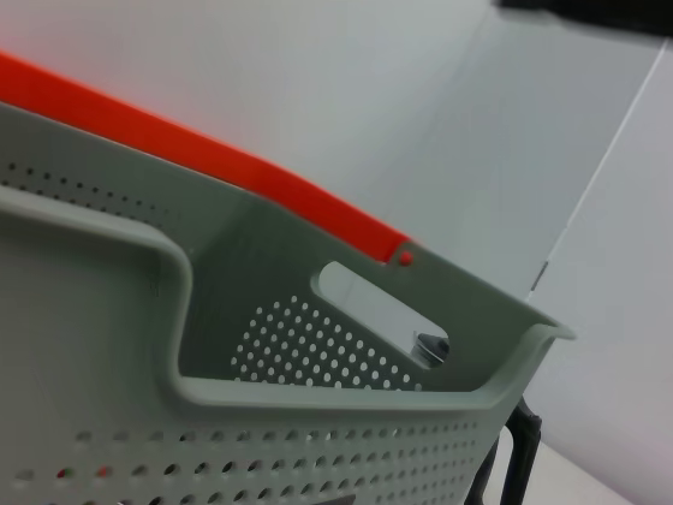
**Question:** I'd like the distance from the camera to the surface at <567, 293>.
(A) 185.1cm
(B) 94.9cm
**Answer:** B

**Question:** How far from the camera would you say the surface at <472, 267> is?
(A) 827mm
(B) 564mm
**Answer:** A

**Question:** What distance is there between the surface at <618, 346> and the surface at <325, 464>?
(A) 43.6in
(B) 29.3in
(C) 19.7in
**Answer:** B

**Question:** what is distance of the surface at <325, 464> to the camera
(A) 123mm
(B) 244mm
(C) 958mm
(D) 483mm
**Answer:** B

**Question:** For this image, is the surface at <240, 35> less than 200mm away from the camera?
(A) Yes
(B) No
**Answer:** B

